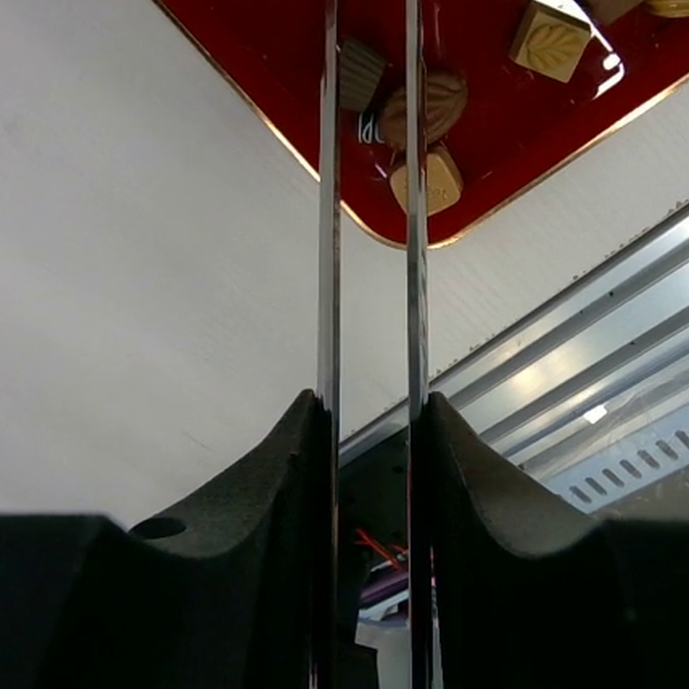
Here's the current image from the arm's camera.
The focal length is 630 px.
distance gripper fingertips→the tray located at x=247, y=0? Answer: 6.5in
